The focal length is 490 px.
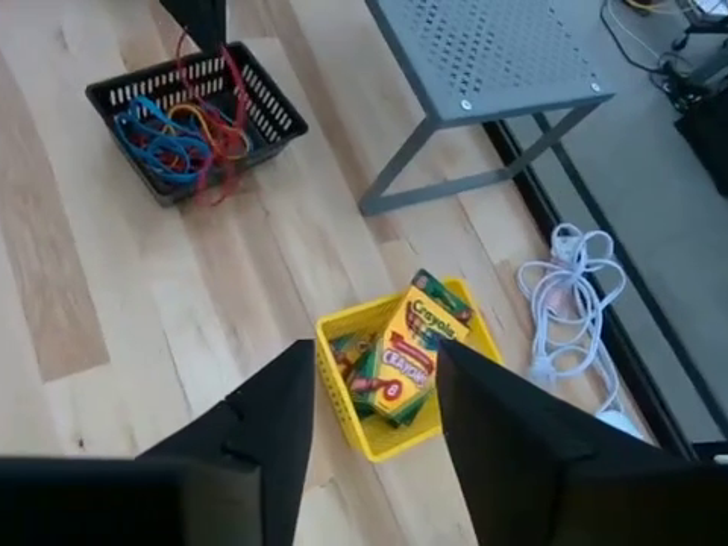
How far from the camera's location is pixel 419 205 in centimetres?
54.5

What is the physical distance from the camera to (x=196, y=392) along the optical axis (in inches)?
14.74

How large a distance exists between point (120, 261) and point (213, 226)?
0.084 meters

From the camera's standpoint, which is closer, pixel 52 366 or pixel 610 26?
pixel 52 366

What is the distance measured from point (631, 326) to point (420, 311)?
1814 millimetres

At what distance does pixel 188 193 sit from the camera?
1.368 feet

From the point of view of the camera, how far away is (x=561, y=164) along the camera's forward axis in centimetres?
214.5

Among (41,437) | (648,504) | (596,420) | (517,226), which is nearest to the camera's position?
(648,504)

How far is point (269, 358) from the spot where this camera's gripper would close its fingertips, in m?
0.315

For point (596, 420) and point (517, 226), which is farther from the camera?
point (517, 226)

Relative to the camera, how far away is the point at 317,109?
21.15 inches

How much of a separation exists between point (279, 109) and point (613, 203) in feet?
6.802

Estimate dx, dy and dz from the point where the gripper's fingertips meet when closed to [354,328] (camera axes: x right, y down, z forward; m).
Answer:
(-0.012, 0.028, 0.308)

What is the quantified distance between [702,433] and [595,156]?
3.896ft

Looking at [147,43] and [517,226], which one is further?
[517,226]

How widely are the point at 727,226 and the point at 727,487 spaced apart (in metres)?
2.966

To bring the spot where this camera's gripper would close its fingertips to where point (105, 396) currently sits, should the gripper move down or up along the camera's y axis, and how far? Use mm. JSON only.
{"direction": "down", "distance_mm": 72}

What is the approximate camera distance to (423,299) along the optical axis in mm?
404

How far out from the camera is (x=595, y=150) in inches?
89.51

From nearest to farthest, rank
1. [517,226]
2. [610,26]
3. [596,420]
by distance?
1. [596,420]
2. [517,226]
3. [610,26]

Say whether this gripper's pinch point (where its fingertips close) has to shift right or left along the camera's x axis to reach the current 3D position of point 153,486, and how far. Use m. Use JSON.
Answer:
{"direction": "left", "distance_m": 0.018}

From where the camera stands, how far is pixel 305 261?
0.459 m

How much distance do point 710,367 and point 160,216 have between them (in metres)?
2.261

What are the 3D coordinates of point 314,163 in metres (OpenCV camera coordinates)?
(-0.052, -0.114, 0.507)

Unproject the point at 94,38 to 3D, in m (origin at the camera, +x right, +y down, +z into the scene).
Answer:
(-0.260, -0.226, 0.454)

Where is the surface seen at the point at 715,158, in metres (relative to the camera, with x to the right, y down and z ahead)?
(1.703, -0.557, 2.502)

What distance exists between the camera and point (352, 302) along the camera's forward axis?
18.23 inches
